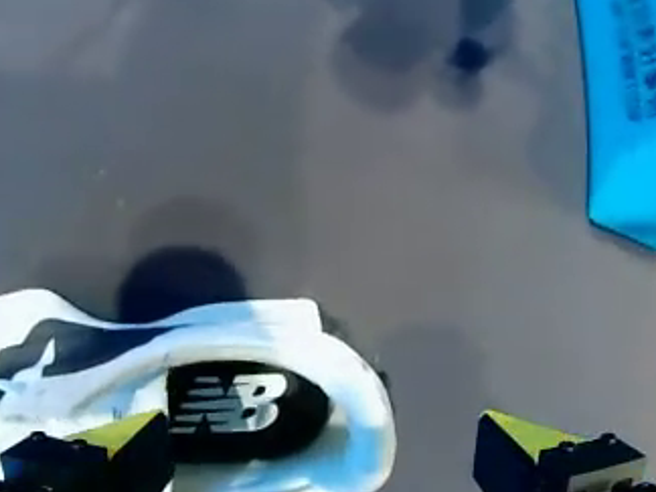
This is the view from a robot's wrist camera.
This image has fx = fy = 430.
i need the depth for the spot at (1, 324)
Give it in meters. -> Looks like 0.17 meters.
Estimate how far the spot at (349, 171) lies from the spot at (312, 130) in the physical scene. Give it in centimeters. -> 3 centimeters
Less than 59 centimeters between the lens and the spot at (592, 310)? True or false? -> true
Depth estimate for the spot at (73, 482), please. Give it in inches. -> About 2 inches from the camera.
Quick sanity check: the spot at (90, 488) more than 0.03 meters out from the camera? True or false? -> true
